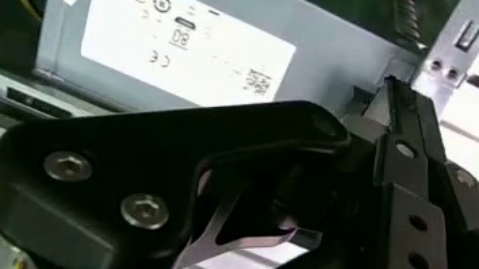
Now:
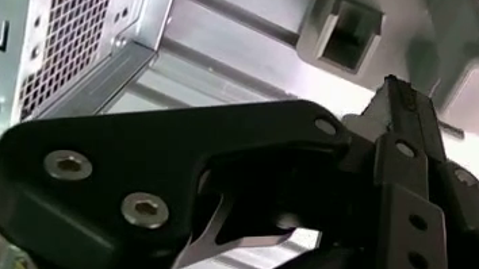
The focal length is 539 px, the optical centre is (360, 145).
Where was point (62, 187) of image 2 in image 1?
on the gripper
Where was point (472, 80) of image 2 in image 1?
out of view
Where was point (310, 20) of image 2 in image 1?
out of view
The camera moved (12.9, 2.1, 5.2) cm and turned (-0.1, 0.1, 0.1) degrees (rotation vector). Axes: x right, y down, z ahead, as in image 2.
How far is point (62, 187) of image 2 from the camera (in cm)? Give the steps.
Same point in image 1: it moves with the camera, so can't triangulate
Depth by eye ≈ 7.4 cm
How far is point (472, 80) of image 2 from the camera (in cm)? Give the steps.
Same point in image 1: out of view, so can't triangulate
Depth by eye ≈ 18.6 cm
